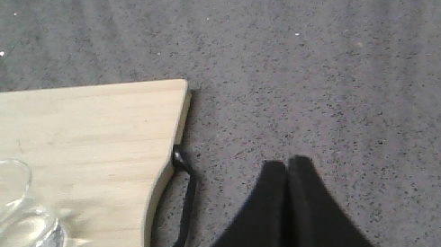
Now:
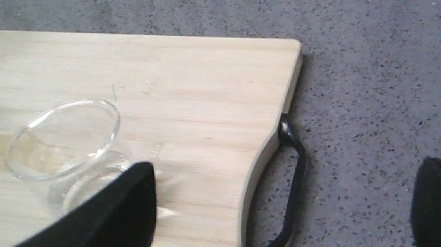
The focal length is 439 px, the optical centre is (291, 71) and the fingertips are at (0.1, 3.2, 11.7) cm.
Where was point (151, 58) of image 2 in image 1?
[52, 111]
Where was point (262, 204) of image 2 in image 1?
[162, 221]
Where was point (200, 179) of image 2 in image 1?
[107, 210]
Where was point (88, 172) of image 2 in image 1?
[7, 220]
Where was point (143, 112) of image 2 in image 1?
[50, 161]
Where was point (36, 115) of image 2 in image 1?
out of view
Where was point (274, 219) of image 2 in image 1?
[173, 231]
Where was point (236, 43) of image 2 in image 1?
[129, 88]
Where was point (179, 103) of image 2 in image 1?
[82, 148]
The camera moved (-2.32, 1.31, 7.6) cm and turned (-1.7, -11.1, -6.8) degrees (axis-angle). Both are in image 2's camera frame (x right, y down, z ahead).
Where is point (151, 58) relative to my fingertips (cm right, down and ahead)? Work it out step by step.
Same point in image 1: (52, 111)
Lens distortion: small
Corrected for the turn = (52, 111) rotated by (1.7, 11.1, 6.8) degrees = (151, 74)
Shift in y = 74 - 58 = 16 px
Pixels from centre = 74 - 71 = 3 px
Depth = (focal length * move down - pixels from centre * move ahead) / shift = (439 * 1.31 - 3 * 7.6) / 16 = (575.09 - 22.8) / 16 = 552.29 / 16 = 34.5 cm
Right of the camera = (x - centre x) * depth / focal length = (151 - 291) * 34.5 / 439 = -11.0 cm
Down from the camera = (y - centre y) * depth / focal length = (58 - 71) * 34.5 / 439 = -1.0 cm
From the fingertips = (right, down, depth) - fingertips = (-11.0, -1.0, 34.5) - (0.1, 3.2, 11.7) = (-11.1, -4.2, 22.8) cm
Between the fingers? no
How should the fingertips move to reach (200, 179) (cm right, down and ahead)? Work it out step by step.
Same point in image 1: (107, 210)
Lens distortion: small, but there's too little parallax to triangulate reliably
Depth by eye ~ 24.6 cm
Right of the camera = (x - centre x) * depth / focal length = (200 - 291) * 24.6 / 439 = -5.1 cm
Down from the camera = (y - centre y) * depth / focal length = (179 - 71) * 24.6 / 439 = 6.1 cm
From the fingertips = (right, down, depth) - fingertips = (-5.1, 6.1, 24.6) - (0.1, 3.2, 11.7) = (-5.2, 2.9, 12.9) cm
Between the fingers? no
